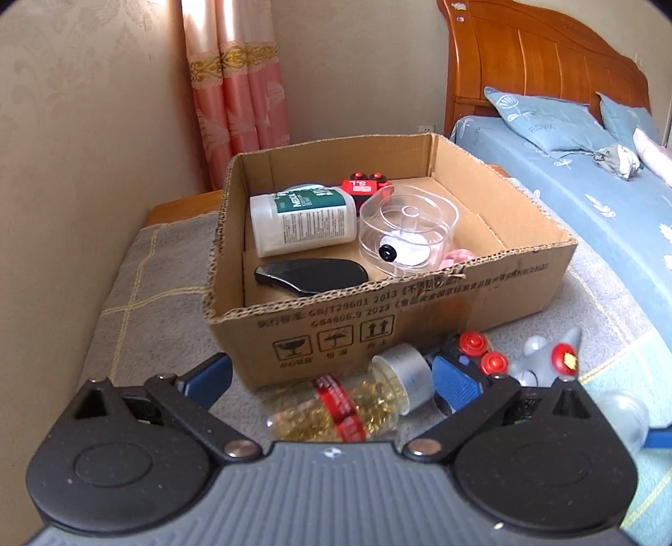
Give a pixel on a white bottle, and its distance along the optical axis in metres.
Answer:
[302,218], 0.235 metres

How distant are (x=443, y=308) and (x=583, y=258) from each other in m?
0.248

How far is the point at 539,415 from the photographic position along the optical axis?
0.208 feet

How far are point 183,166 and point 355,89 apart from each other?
0.926m

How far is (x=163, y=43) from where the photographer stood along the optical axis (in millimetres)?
401

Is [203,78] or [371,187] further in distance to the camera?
[203,78]

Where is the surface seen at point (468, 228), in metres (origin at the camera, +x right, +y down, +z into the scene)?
(0.137, -0.054, 0.293)

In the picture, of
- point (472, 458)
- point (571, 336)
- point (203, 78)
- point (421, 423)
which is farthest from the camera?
point (203, 78)

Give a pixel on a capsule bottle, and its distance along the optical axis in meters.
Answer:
(357, 403), 0.148 meters

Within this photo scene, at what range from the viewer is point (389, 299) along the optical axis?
0.527 feet

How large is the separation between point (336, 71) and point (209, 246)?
1152 mm

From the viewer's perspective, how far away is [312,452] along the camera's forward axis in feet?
0.182

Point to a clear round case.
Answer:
[407, 226]

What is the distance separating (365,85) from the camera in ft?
3.751

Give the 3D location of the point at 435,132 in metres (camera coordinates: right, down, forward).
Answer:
(0.493, -0.716, 1.319)

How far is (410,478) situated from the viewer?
0.048 metres

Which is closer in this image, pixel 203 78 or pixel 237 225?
pixel 237 225

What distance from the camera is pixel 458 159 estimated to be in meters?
0.316

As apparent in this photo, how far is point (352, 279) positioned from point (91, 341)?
9.98 inches

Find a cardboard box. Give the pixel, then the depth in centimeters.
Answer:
[378,306], 16.2 centimeters

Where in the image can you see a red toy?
[363, 185]

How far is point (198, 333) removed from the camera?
0.228 metres
